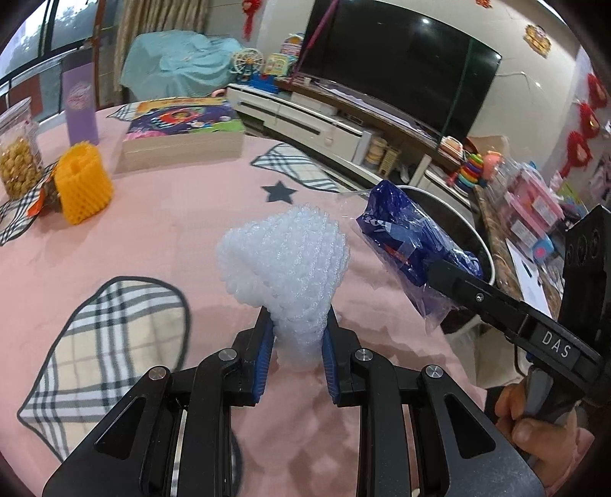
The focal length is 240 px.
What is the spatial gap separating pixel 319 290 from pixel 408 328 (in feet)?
0.466

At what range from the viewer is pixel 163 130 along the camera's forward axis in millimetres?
254

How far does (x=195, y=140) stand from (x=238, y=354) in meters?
0.294

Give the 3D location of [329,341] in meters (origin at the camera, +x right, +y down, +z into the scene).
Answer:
(0.013, 0.035, 0.087)

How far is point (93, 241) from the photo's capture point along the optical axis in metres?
0.169

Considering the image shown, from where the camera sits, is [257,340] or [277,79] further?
[277,79]

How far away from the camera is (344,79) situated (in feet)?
3.725

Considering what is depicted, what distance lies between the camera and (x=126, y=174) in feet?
0.801

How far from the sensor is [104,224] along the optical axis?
0.185m

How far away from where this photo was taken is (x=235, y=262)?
10.9 cm

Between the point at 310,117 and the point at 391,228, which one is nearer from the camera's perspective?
the point at 391,228

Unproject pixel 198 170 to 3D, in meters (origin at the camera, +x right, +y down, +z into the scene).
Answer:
(-0.127, -0.106, 0.278)

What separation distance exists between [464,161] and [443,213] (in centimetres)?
95.6

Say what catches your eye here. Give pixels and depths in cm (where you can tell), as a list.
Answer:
- blue wrapper [404,233]: 14.5 cm
- white foam net [284,256]
- book [183,130]: 26.5 cm
- jar [17,153]
- purple bottle [80,103]
- orange net [82,187]

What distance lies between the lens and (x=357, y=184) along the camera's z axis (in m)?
1.314

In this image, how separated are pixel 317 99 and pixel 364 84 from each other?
307 mm

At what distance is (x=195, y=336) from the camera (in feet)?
0.490
